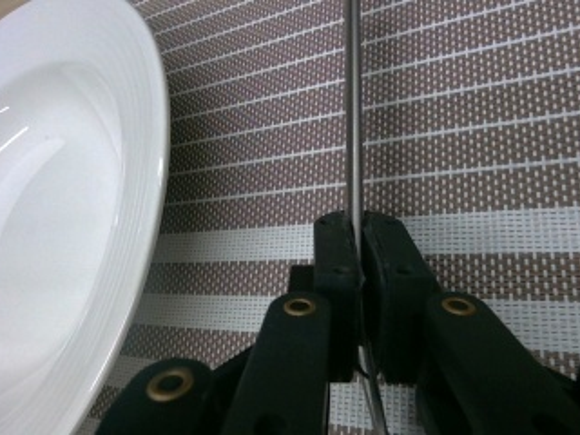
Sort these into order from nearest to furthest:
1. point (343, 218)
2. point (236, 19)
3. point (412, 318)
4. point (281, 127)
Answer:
1. point (412, 318)
2. point (343, 218)
3. point (281, 127)
4. point (236, 19)

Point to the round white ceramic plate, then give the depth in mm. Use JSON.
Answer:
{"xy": [35, 225], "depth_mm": 188}

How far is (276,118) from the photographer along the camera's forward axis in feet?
0.472

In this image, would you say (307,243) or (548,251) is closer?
(548,251)

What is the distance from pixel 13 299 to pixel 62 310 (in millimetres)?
36

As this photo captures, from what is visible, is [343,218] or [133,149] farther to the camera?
[133,149]

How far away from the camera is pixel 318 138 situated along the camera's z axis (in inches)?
5.21

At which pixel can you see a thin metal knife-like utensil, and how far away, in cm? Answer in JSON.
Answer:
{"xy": [354, 109], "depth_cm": 9.7}

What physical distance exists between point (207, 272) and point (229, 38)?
100 mm

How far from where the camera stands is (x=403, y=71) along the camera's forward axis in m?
0.123

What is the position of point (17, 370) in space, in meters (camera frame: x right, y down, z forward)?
(-0.106, 0.060, 0.162)

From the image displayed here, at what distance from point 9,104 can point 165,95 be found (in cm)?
13.0

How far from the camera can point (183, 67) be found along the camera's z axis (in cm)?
17.9

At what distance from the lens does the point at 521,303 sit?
0.090 meters

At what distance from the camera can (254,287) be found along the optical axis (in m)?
0.129

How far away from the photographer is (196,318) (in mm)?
137

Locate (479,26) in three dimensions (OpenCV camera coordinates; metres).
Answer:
(0.057, -0.058, 0.114)

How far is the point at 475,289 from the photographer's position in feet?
0.314
